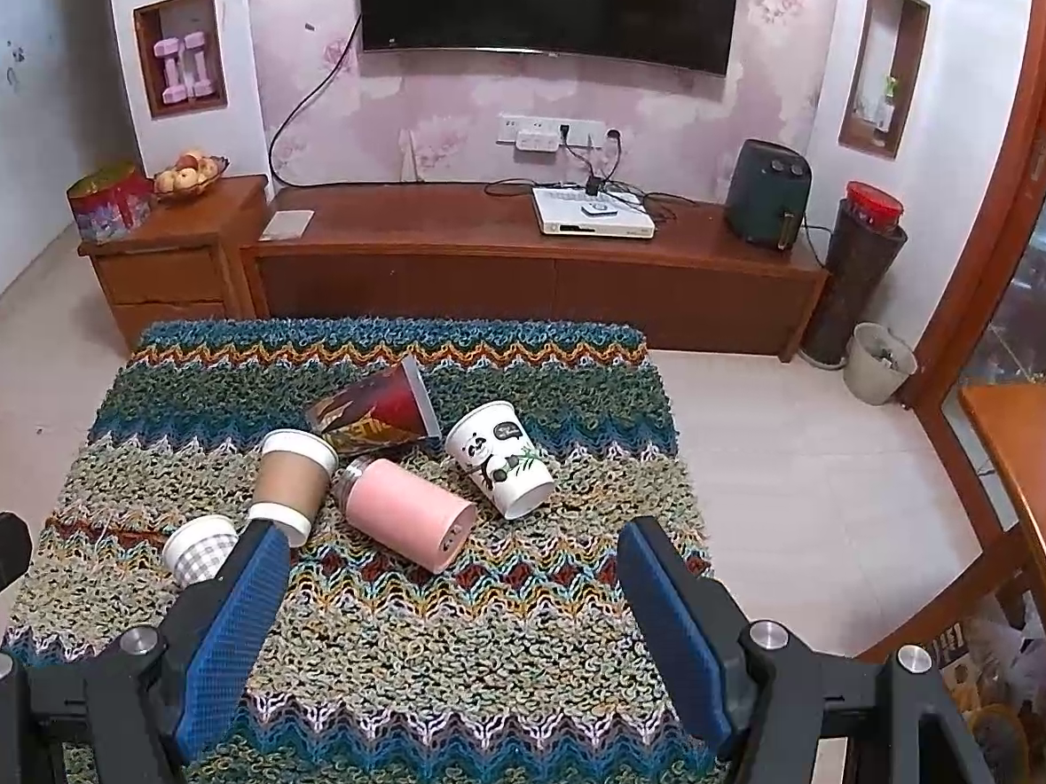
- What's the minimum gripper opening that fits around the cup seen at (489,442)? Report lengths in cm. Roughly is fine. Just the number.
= 6
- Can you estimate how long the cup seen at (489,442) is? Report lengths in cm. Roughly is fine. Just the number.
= 10
